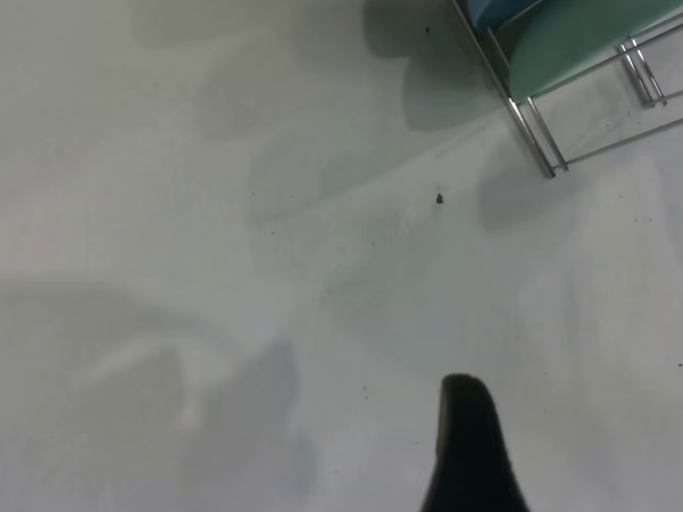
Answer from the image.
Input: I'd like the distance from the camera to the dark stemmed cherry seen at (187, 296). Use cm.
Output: dark stemmed cherry not visible
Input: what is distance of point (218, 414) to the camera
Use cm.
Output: 26.3 cm
